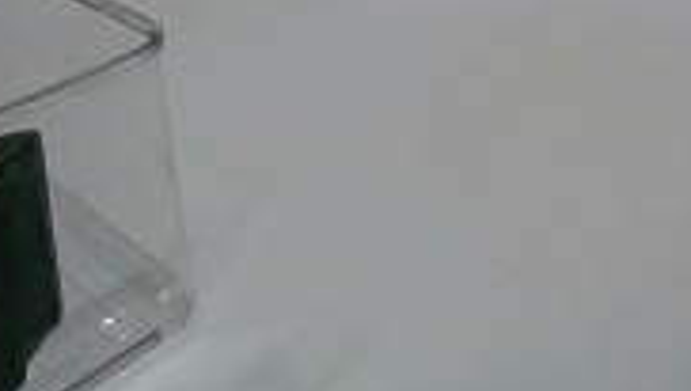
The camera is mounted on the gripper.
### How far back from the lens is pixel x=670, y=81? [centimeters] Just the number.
31.2

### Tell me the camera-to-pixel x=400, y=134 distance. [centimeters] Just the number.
28.3

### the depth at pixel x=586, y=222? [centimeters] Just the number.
24.5

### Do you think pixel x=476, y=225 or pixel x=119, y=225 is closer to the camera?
pixel x=119, y=225

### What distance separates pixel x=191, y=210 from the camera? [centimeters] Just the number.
25.1

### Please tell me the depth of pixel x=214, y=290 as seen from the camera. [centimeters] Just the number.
22.4

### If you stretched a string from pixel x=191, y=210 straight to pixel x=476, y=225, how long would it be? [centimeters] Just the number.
8.5

